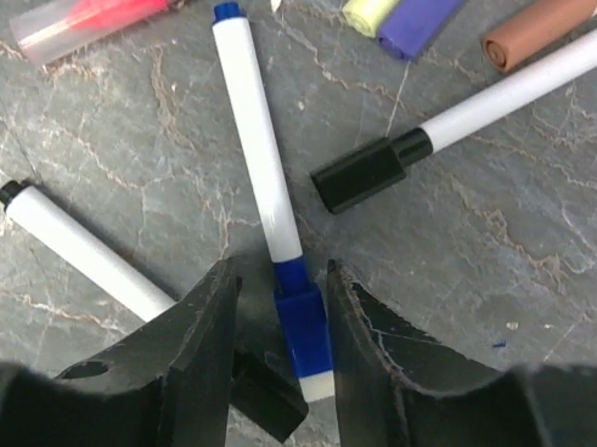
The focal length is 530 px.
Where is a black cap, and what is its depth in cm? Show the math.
Pixel: (367, 169)
Opposite edges: (320, 196), (428, 139)
Size in pixels = √((428 - 320)² + (196 - 139)²) = 122 px
True size ≈ 3.4 cm
Depth = focal length × true size / size in pixels = 530 × 3.4 / 122 = 14.8 cm
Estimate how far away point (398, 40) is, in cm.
14.0
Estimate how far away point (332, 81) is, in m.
0.15
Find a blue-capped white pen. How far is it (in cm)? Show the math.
Pixel: (299, 299)
Opposite edges: (230, 2), (321, 399)
Size in pixels = √((321 - 230)² + (399 - 2)²) = 407 px
True size ≈ 11.4 cm
Depth = focal length × true size / size in pixels = 530 × 11.4 / 407 = 14.8 cm
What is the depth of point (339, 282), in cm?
12.4
